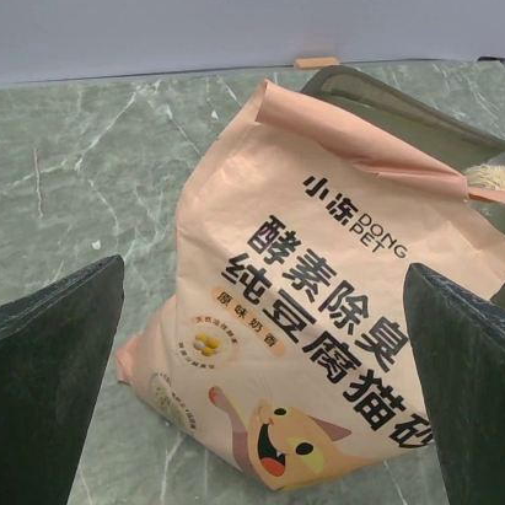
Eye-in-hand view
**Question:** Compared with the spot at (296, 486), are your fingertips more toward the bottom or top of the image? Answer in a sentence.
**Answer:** The fingertips are nearer the top of the image than the spot at (296, 486).

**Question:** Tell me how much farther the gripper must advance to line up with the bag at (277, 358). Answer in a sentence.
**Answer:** Along the tool axis, the bag sits beyond the tool tip by 3.2 cm.

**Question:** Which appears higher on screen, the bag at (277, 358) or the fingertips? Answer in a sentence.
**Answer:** In the frame, the fingertips appear higher than the bag at (277, 358).

